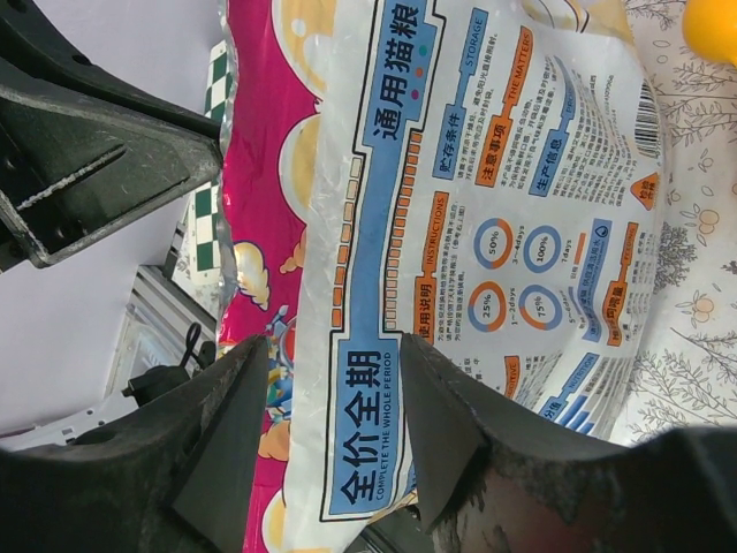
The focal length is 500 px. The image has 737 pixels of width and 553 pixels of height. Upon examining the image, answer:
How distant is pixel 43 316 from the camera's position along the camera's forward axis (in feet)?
2.27

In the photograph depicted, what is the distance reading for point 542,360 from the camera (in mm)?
256

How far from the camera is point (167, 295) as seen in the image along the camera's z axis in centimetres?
71.2

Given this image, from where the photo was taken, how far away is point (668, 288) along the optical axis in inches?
14.20

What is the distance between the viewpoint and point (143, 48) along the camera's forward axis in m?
0.63

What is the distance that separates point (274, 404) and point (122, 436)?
107mm

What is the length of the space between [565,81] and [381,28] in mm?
94

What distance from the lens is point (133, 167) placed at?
0.17m

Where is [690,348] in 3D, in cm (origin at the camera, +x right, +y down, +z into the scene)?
(22.0, 4.9, 35.2)

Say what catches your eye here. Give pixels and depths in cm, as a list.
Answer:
- tabletop [719,346]: 34.3 cm

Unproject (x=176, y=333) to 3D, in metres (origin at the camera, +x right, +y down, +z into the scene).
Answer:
(-0.275, 0.082, 0.697)

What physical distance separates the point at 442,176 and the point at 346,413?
0.10 metres

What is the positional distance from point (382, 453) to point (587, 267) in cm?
14.5

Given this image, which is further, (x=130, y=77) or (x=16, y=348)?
(x=16, y=348)

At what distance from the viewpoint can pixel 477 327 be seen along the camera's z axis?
0.22m

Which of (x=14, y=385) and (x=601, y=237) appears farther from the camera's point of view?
(x=14, y=385)

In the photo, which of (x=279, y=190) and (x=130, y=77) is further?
(x=130, y=77)

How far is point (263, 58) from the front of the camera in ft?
0.51
